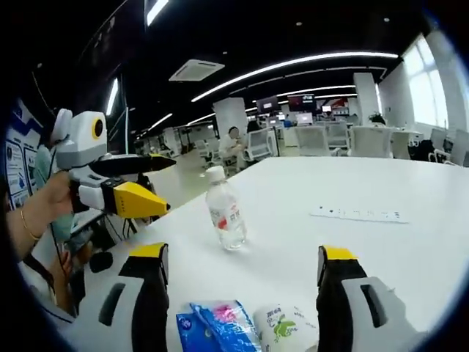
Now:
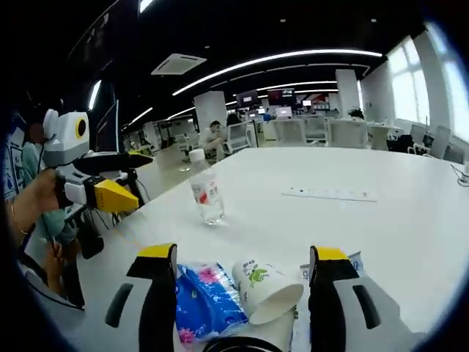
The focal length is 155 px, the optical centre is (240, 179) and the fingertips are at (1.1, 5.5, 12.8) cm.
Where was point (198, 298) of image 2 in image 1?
[213, 339]
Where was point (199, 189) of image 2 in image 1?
[218, 214]
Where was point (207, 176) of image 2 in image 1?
[226, 198]
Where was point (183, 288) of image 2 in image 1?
[196, 325]
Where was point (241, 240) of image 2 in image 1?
[264, 272]
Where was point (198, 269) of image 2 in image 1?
[213, 306]
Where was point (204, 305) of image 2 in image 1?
[218, 347]
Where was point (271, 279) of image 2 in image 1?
[299, 336]
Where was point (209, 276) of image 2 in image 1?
[225, 314]
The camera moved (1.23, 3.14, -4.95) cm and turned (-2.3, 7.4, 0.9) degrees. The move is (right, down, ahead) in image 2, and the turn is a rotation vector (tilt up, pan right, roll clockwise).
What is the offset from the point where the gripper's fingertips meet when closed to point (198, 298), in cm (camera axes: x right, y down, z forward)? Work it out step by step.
Match in image 1: (213, 339)
Lens distortion: too large to triangulate
Depth ≈ 16.4 cm
Right of the camera ≈ -5.9 cm
Down from the camera ≈ 16.9 cm
From the fingertips = (right, down, depth) − fingertips = (-5.9, 16.9, 16.4) − (1.1, 5.5, 12.8) = (-7.0, 11.4, 3.6) cm
Between the fingers? no
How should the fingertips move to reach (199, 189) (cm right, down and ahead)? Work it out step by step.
Match in image 1: (218, 214)
Lens distortion: small
With the camera's turn undone = (218, 214) rotated by (2.3, -7.4, -0.9) degrees = (198, 209)
Parallax in y = 209 − 189 = 20 px
Pixels from centre = 209 − 179 = 30 px
Depth = (focal length × move down − pixels from centre × move ahead) / parallax = (155 × 3.14 − 30 × (-4.95)) / 20 = (486.7 − (-148.5)) / 20 = 635.2 / 20 = 31.8 cm
Right of the camera ≈ -8.7 cm
Down from the camera ≈ 2.2 cm
From the fingertips = (right, down, depth) − fingertips = (-8.7, 2.2, 31.8) − (1.1, 5.5, 12.8) = (-9.8, -3.3, 19.0) cm
Between the fingers? no
